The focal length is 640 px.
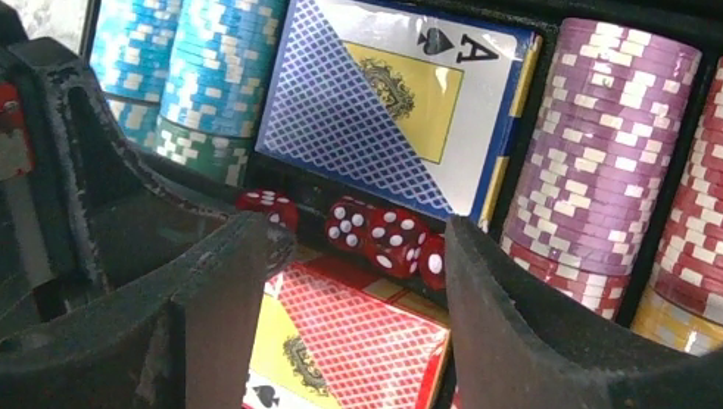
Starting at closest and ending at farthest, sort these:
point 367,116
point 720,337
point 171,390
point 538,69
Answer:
point 171,390 < point 720,337 < point 538,69 < point 367,116

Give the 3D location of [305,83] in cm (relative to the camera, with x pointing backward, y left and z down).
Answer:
(-22.9, 2.0, -4.4)

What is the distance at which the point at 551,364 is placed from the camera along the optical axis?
0.064 meters

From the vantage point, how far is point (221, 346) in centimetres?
11.3

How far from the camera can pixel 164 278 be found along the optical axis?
10.4cm

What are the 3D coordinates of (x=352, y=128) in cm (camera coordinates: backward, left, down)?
(-22.2, 0.3, -2.7)

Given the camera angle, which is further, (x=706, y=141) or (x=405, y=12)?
(x=405, y=12)

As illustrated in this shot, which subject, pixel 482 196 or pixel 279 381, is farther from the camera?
pixel 279 381

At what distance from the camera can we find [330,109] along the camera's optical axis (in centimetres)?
22.5

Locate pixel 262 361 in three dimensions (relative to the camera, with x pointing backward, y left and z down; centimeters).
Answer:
(-25.0, 3.7, 5.9)

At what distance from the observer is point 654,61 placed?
0.538 ft

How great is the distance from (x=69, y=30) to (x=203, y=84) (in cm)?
14.3

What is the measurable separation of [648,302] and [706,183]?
0.123 feet

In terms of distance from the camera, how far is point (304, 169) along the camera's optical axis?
23.7cm

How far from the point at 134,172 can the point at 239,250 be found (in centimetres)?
4.1

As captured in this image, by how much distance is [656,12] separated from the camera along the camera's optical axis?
0.167m

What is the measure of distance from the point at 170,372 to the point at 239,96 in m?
0.165

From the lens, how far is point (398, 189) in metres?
0.216

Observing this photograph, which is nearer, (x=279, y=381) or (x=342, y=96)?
(x=342, y=96)

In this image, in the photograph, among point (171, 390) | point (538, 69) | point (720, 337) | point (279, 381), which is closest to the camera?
point (171, 390)

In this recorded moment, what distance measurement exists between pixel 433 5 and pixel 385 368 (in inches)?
4.92

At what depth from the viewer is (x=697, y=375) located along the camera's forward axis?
38mm

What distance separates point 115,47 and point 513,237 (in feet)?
0.563
